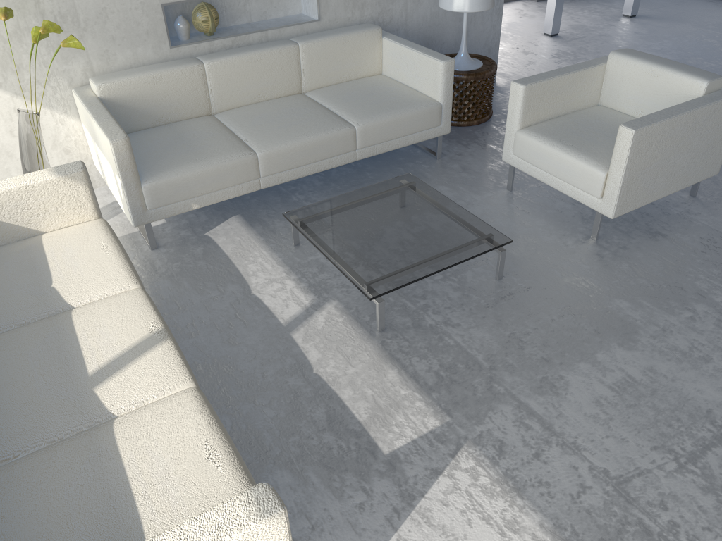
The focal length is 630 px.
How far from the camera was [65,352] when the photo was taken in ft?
6.30

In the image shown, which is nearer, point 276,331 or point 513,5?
point 276,331

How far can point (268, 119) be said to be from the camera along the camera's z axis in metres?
3.36

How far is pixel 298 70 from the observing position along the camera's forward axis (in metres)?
3.63

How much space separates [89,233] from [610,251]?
90.5 inches

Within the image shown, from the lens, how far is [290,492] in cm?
194

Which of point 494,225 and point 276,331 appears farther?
point 494,225

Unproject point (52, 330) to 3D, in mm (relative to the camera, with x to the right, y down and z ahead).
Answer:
(-992, 192, 2010)

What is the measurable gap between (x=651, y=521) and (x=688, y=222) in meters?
1.81

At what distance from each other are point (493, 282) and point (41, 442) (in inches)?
73.2

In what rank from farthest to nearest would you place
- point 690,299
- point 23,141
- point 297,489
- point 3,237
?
point 23,141
point 690,299
point 3,237
point 297,489

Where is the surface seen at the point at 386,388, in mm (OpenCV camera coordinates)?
(91, 430, 2276)

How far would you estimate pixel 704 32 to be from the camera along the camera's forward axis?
5.73m

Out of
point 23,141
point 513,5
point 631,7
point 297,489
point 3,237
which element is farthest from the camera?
point 513,5

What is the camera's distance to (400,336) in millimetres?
2501

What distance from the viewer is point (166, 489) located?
4.96 feet

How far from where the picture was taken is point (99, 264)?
7.54 feet

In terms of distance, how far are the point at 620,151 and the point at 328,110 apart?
155cm

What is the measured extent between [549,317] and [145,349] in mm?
1577

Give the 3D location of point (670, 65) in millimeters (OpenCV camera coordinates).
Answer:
(1510, -998, 3048)

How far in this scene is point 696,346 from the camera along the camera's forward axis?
2410 mm

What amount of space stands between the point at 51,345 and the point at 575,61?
4649 mm
